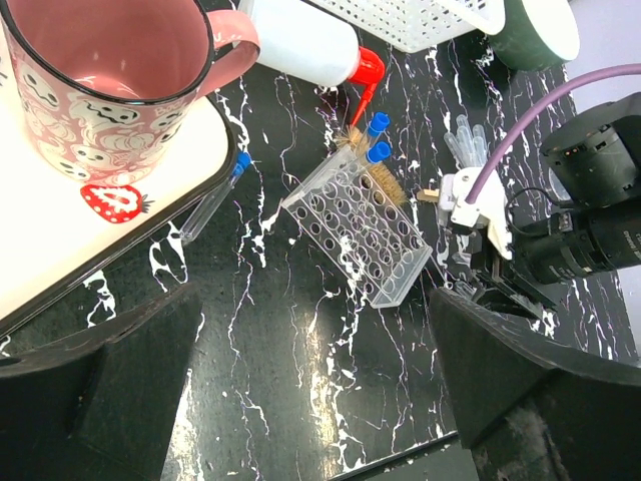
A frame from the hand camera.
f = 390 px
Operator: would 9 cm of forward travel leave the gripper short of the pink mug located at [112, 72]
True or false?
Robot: True
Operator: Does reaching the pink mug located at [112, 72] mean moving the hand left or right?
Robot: That's left.
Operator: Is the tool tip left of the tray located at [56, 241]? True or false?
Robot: False
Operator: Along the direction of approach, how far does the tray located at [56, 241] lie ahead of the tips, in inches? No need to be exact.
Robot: 3 in in the pointing direction.
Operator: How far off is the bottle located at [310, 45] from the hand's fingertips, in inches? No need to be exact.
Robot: approx 11 in
